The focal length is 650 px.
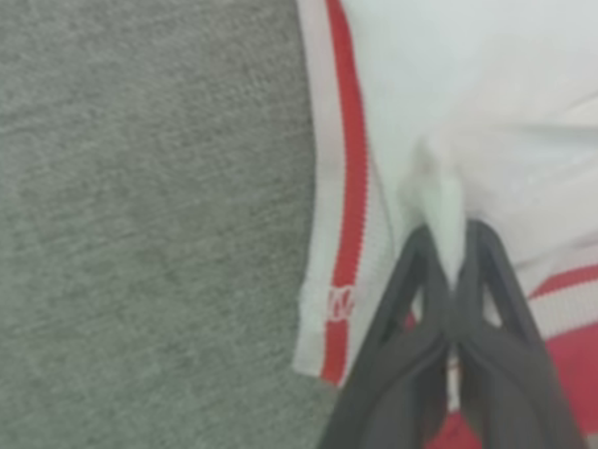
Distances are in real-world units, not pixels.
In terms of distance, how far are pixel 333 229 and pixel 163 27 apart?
43 millimetres

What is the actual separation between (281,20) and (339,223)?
3.6 cm

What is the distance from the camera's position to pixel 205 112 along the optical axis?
0.375 ft

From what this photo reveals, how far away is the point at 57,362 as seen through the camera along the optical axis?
116 millimetres

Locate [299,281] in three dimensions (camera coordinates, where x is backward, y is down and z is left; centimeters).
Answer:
(-11.7, 1.0, 0.0)

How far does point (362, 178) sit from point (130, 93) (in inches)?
1.55

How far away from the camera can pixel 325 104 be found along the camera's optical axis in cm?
11.2

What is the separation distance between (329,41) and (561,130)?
4.2 centimetres

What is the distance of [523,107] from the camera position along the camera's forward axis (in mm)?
102

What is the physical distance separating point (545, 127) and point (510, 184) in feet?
0.037

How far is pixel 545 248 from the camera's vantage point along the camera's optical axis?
0.106 m

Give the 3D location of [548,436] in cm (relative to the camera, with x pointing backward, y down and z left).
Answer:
(-6.3, 2.2, -2.5)

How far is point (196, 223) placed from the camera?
115 millimetres

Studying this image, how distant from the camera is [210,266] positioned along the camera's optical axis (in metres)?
0.116

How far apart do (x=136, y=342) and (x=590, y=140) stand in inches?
3.26

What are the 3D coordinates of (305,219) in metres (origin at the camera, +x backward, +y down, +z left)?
(-0.116, -0.001, -0.001)

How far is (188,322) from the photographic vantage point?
117 mm

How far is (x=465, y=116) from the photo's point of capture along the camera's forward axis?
10.3 cm
